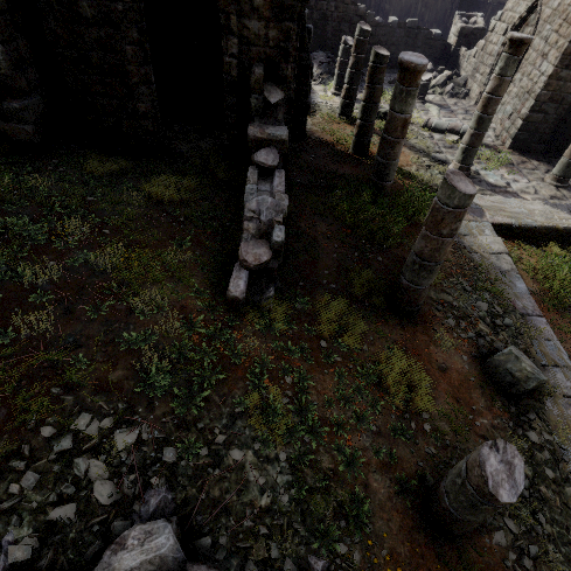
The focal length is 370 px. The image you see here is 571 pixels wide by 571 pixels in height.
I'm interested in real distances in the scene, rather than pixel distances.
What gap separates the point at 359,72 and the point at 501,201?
6985mm

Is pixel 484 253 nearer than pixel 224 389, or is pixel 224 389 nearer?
pixel 224 389

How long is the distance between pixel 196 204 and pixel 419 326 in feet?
15.5

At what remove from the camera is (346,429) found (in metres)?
4.75

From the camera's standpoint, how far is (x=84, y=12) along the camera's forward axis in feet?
22.5

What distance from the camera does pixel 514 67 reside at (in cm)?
1003

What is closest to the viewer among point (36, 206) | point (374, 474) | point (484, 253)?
point (374, 474)

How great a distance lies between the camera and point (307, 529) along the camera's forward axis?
13.1 ft

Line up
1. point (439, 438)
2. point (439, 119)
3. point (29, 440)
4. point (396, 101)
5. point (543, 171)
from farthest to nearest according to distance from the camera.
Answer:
point (439, 119), point (543, 171), point (396, 101), point (439, 438), point (29, 440)

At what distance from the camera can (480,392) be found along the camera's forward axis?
237 inches

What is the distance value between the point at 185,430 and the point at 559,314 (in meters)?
8.28

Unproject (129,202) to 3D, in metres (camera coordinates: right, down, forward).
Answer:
(-2.78, -1.47, 6.69)

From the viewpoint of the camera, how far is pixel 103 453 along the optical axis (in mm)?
3885

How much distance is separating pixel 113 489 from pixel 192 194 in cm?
499

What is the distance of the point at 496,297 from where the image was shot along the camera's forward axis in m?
8.05

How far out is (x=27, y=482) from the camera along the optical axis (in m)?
3.48

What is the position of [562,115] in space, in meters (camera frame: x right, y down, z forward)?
(9.99, -6.15, 13.41)

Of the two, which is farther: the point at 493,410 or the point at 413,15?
the point at 413,15

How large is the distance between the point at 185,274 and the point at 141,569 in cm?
360

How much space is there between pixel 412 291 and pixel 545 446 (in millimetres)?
3049

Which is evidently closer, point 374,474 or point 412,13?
point 374,474

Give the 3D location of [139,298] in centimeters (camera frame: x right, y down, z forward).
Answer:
(-200, 18, 514)

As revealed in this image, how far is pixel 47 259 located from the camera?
526cm
